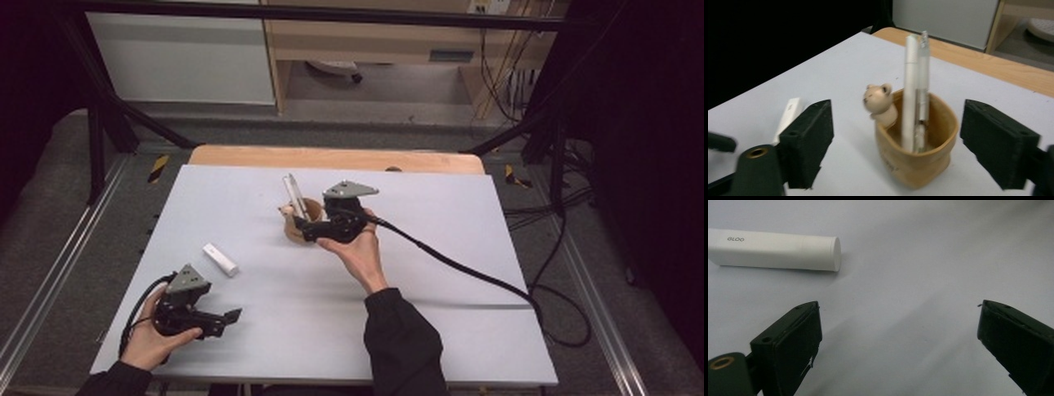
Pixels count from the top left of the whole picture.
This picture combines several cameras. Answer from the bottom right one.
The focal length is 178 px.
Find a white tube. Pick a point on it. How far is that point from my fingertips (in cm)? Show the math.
Where the fingertips would meet: pixel (896, 309), depth ≈ 11.4 cm
White tube: pixel (776, 249), depth ≈ 11.8 cm
Forward = object depth - fingertip depth = 11.8 - 11.4 = 0.4 cm
Right of the fingertips ≈ -8.0 cm
Down from the fingertips ≈ -4.0 cm
Distance = √(forward² + right² + down²) = √(0.4² + (-8.0)² + (-4.0)²) = 9.0 cm
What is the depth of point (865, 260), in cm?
14.7
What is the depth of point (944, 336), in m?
0.122
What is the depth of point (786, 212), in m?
0.164
